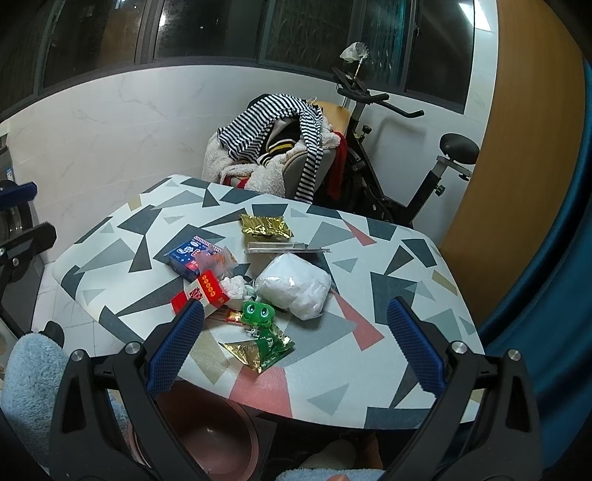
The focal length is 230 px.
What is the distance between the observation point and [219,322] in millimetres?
329

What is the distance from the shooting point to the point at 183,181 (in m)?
0.73

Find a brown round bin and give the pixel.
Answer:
(207, 440)

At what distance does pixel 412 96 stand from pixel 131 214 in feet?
5.32

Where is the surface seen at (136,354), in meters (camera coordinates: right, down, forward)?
(-0.059, 0.043, 0.061)

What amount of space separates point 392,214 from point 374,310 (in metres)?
0.83

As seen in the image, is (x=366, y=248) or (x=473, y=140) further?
(x=473, y=140)

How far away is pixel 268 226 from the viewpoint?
52.6 centimetres

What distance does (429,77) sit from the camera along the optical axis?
0.98 metres

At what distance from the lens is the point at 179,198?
2.093ft

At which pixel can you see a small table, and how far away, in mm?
[389, 352], 314 mm

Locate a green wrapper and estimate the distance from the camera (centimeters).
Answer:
(272, 346), 29.1 centimeters

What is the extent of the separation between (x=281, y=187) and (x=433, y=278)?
0.60m

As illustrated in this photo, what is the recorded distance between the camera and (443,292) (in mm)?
443

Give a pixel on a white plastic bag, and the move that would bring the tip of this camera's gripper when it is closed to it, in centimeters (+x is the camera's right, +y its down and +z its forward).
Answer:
[296,287], offset (0.0, 3.9, 20.8)

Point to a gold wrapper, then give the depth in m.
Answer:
[265, 226], 0.525 m

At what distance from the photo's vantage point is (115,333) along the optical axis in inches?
10.27

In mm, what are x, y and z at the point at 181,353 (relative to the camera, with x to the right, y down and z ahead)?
(-51, 52, 83)

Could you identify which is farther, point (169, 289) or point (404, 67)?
point (404, 67)

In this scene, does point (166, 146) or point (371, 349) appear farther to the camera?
point (166, 146)

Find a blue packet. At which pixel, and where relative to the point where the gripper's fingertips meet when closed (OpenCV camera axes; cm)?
(189, 257), offset (-19.5, 0.1, 25.2)

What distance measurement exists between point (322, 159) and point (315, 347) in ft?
2.68

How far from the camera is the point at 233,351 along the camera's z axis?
289 mm
